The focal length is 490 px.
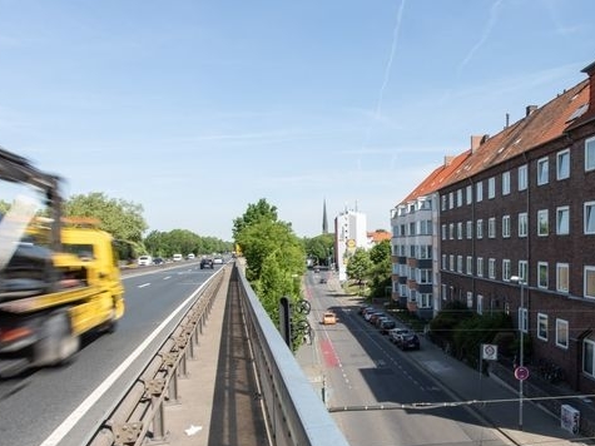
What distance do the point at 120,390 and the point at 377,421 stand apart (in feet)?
56.2

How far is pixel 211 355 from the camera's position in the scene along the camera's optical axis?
28.7ft

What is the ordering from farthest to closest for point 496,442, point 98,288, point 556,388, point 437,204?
point 437,204
point 556,388
point 496,442
point 98,288

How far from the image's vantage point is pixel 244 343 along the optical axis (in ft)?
31.5

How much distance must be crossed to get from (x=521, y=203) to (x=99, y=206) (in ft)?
229

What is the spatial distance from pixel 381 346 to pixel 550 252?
62.5 feet

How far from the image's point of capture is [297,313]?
3113 centimetres

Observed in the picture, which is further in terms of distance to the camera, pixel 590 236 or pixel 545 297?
pixel 545 297

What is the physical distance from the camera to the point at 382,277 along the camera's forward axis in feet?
236

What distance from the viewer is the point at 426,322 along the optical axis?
147 ft

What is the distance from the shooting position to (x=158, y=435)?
487 cm

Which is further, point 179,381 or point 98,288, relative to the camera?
point 98,288

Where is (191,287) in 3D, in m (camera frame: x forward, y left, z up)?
(25.02, 4.57, -3.07)

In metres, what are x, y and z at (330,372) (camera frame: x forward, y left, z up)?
(32.10, -2.39, -9.72)

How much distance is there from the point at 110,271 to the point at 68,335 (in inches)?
109

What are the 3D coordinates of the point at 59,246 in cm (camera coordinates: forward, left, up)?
(843, 334, -36)

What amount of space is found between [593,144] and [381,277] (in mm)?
54331

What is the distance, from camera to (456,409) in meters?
22.4

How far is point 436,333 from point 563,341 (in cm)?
1592

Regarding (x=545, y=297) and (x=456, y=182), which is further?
(x=456, y=182)

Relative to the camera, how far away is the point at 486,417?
20.2 m

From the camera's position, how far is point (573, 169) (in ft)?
68.0

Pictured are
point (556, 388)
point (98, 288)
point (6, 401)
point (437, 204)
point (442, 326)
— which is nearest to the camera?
point (6, 401)
